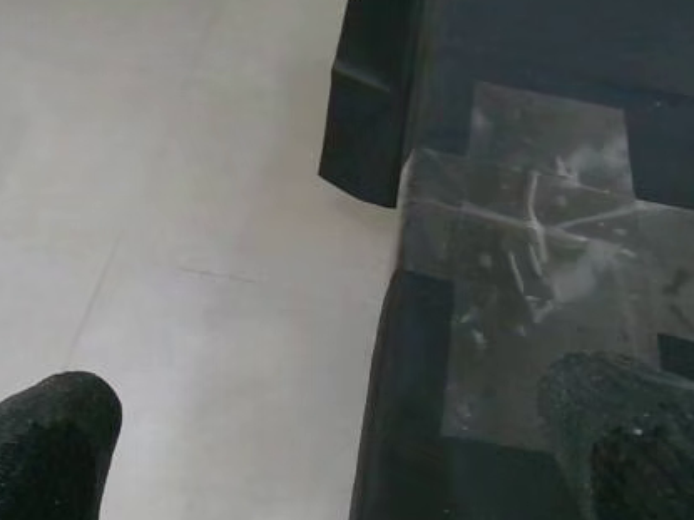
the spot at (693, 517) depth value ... 0.069 m
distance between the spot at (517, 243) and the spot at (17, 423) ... 0.223 m
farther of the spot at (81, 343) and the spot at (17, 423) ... the spot at (81, 343)
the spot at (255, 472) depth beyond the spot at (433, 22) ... 0.591 m
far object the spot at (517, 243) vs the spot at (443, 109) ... the spot at (443, 109)
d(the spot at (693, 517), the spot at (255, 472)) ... 0.951 m
